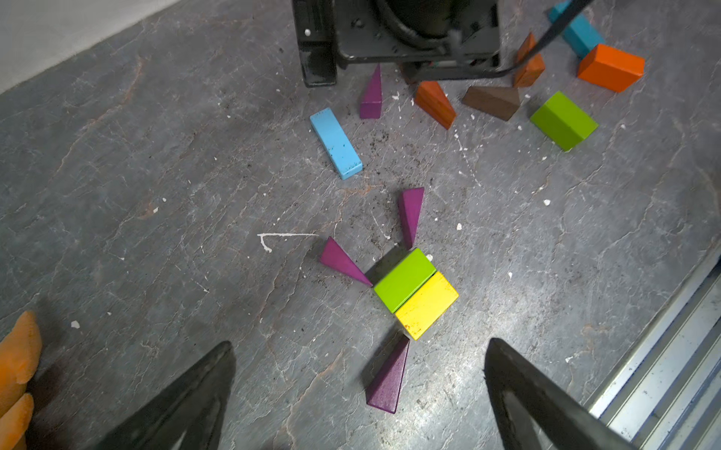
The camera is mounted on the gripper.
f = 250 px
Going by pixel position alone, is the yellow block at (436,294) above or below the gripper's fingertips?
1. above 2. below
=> 1
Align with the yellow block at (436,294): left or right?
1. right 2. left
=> 1
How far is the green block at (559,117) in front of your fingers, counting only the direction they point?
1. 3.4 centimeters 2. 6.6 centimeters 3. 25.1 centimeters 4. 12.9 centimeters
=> 3
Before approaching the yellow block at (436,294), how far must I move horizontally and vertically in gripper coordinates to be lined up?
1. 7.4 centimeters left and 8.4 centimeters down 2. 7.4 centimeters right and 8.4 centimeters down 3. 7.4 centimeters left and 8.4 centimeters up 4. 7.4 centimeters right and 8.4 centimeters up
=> 2
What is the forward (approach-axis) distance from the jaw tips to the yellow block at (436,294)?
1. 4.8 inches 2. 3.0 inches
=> 1
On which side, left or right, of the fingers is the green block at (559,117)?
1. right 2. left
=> 1
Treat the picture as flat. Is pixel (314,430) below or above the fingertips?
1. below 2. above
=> 1
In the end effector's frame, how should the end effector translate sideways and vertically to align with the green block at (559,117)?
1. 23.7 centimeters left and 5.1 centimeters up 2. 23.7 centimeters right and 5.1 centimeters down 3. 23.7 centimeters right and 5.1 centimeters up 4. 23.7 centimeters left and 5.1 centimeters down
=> 3
